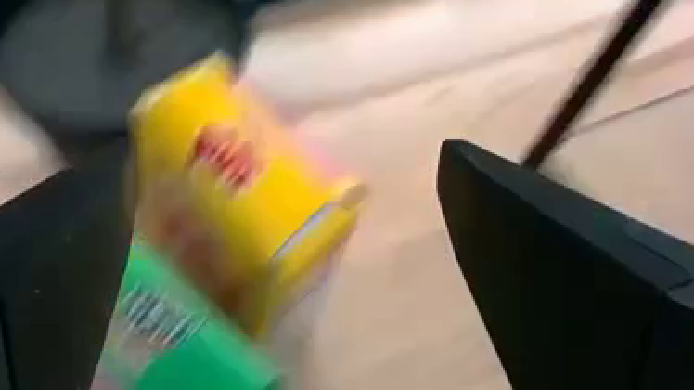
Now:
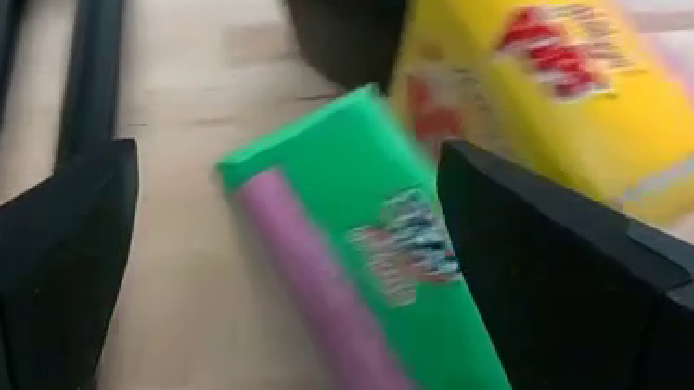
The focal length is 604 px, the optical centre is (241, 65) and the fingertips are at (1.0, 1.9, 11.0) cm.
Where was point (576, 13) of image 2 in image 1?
[240, 124]
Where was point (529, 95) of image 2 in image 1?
[219, 190]
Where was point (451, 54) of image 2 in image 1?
[168, 168]
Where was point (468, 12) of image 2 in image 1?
[171, 135]
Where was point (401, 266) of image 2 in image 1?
[138, 341]
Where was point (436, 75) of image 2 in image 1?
[164, 184]
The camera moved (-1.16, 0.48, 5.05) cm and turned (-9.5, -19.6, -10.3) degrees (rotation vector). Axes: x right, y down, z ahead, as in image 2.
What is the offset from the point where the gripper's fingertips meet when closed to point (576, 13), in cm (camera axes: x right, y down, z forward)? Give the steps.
Same point in image 1: (240, 124)
Lens distortion: small
With the camera's turn undone = (240, 124) rotated by (9.5, 19.6, 10.3) degrees = (452, 42)
Parallax in x = 452 - 576 = -124 px
Pixels from centre = 452 - 241 = 211 px
Depth = (focal length × move right - pixels from centre × move ahead) / parallax = (604 × (-1.16) - 211 × 5.05) / (-124) = (-700.64 - 1065.55) / (-124) = -1766.19 / (-124) = 14.2 cm
Right of the camera = (x - centre x) × depth / focal length = (576 - 241) × 14.2 / 604 = 7.9 cm
Down from the camera = (y - centre y) × depth / focal length = (13 - 65) × 14.2 / 604 = -1.2 cm
From the fingertips = (right, down, depth) - fingertips = (7.9, -1.2, 14.2) - (1.0, 1.9, 11.0) = (6.9, -3.1, 3.2) cm
Would closing now pinch that exact spot? no
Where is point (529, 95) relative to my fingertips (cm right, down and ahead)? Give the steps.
Same point in image 1: (219, 190)
Lens distortion: small
With the camera's turn undone = (219, 190) rotated by (9.5, 19.6, 10.3) degrees = (415, 104)
Parallax in x = 415 - 529 = -114 px
Pixels from centre = 415 - 241 = 174 px
Depth = (focal length × move right - pixels from centre × move ahead) / parallax = (604 × (-1.16) - 174 × 5.05) / (-114) = (-700.64 - 878.7) / (-114) = -1579.34 / (-114) = 13.9 cm
Right of the camera = (x - centre x) × depth / focal length = (529 - 241) × 13.9 / 604 = 6.6 cm
Down from the camera = (y - centre y) × depth / focal length = (95 - 65) × 13.9 / 604 = 0.7 cm
From the fingertips = (right, down, depth) - fingertips = (6.6, 0.7, 13.9) - (1.0, 1.9, 11.0) = (5.6, -1.2, 2.9) cm
Would closing now pinch that exact spot? no
